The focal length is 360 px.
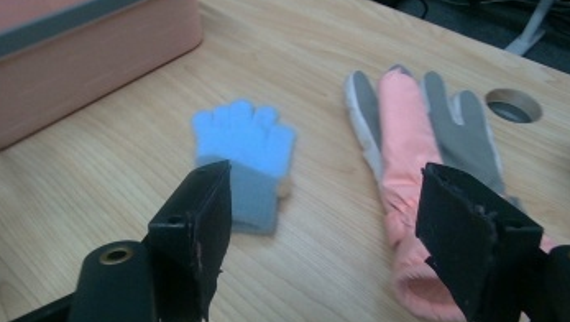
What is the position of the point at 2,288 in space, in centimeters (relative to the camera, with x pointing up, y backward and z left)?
(-8.1, -22.5, 17.9)

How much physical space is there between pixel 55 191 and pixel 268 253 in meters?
0.17

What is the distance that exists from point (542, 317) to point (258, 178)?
0.21m

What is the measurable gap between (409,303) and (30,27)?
12.43 inches

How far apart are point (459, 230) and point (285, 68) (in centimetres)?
31.8

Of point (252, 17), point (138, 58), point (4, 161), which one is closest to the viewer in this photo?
point (4, 161)

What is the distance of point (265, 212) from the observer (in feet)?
0.80

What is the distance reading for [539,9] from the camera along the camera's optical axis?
4.276 ft

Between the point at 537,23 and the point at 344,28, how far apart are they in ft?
4.37

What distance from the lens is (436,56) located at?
1.259 ft

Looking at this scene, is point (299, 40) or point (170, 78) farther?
point (299, 40)

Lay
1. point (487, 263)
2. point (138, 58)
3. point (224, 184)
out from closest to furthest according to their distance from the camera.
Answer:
point (487, 263) < point (224, 184) < point (138, 58)

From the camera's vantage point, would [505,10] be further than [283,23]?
Yes

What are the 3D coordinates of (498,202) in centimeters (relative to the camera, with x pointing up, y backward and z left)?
(-0.9, -7.4, -4.5)

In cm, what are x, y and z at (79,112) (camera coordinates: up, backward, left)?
(4.4, -33.1, 18.9)

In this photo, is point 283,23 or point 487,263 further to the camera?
point 283,23

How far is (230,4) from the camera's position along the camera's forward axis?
46.3 centimetres

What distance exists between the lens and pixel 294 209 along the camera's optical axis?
260 mm

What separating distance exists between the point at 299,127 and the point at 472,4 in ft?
5.84

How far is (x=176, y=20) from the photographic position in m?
0.36

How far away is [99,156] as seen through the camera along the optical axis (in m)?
0.30

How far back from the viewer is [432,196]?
0.09 m

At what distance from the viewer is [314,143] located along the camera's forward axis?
0.30 meters
